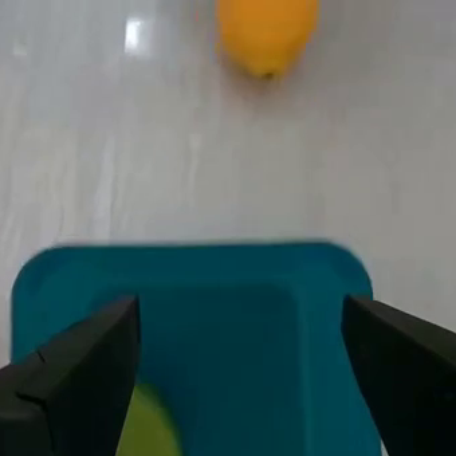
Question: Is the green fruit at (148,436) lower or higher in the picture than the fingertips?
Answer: lower

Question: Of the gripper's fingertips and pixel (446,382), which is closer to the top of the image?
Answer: the gripper's fingertips

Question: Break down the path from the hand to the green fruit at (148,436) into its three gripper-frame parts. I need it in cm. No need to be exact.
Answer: 3 cm to the left, 7 cm down and 3 cm forward

